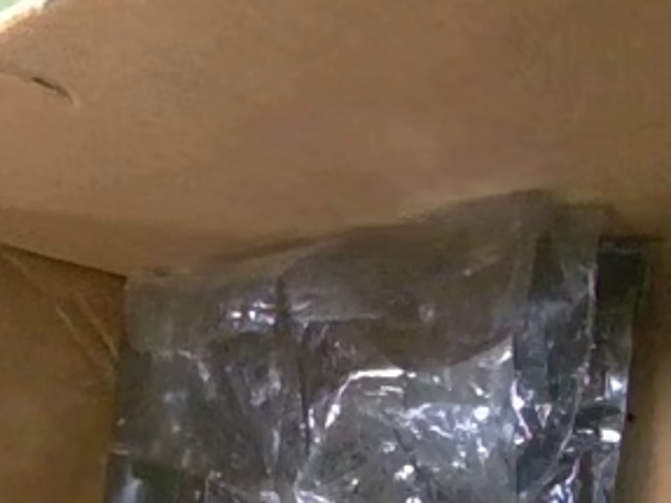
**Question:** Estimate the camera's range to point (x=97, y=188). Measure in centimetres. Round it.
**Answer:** 23 centimetres

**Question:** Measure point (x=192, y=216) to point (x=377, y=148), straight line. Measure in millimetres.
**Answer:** 71 millimetres

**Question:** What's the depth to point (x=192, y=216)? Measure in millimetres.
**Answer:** 248 millimetres

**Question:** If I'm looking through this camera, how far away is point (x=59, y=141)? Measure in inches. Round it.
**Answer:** 8 inches

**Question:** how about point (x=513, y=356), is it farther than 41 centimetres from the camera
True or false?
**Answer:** false

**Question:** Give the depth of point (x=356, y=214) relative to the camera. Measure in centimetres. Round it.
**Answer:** 24 centimetres

